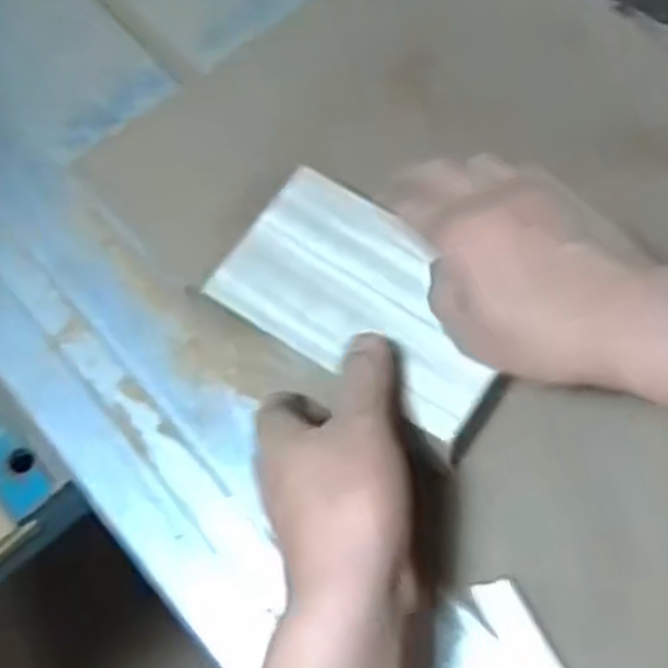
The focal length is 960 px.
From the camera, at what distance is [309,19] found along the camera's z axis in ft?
2.291

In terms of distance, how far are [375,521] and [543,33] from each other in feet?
1.360

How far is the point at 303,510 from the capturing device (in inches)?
16.20

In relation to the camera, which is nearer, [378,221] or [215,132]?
[378,221]

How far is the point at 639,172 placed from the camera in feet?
2.045

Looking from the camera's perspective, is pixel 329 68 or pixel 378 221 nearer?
pixel 378 221

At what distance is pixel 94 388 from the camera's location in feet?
1.934

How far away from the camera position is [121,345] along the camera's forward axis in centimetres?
60.2

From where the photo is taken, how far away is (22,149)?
661 mm

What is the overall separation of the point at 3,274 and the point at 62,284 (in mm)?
39

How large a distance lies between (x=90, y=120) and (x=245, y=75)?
114 mm

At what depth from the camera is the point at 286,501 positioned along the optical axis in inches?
16.68

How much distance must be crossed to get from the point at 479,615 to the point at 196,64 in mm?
423

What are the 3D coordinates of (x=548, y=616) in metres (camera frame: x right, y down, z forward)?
(0.113, 0.148, 0.505)

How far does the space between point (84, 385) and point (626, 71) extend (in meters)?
0.414

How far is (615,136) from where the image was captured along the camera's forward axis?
2.087 feet

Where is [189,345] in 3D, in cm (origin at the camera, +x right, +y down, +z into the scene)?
(-8.9, 0.7, 60.1)

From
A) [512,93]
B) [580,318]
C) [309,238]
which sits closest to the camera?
[580,318]

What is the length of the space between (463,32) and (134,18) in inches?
9.48

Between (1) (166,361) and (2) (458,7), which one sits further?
(2) (458,7)

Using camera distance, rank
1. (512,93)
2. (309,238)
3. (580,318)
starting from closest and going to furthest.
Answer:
(580,318)
(309,238)
(512,93)

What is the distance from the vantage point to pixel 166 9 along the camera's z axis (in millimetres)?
710

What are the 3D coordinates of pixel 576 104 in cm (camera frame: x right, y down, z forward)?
(16.6, -15.7, 65.2)
